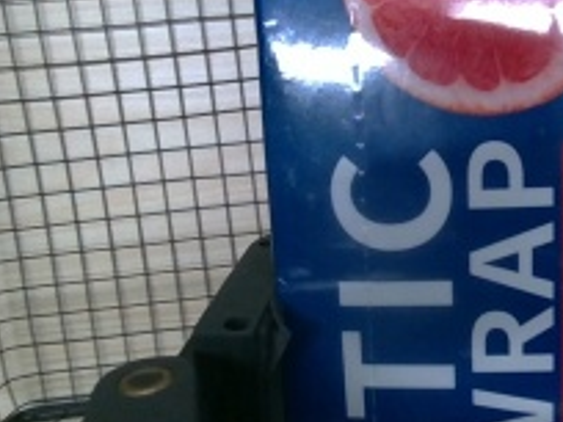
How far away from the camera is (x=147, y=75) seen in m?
0.265

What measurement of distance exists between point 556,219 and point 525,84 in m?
0.016

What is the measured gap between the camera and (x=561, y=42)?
0.208 ft

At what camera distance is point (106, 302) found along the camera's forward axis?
27.9 cm

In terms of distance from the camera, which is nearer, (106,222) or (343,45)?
(343,45)

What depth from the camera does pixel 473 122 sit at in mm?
66

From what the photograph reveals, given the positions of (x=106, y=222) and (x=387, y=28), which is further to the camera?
(x=106, y=222)

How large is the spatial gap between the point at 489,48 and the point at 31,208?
9.74 inches

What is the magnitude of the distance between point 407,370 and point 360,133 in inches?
1.15

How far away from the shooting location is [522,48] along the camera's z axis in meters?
0.065

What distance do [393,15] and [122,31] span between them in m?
0.214

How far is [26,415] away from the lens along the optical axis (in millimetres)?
283

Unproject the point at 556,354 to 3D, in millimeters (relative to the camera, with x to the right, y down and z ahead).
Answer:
(33, 17, 66)

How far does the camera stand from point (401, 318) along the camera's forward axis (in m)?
0.071

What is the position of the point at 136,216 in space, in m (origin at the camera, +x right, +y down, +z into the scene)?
(-0.060, 0.003, 0.273)

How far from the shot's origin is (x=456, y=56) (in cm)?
6.6

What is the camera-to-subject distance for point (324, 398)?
2.93 inches

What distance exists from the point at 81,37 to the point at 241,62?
6.4 cm

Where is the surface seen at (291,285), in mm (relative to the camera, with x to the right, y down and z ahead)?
(1, 9, 75)

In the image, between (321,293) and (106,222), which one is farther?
(106,222)
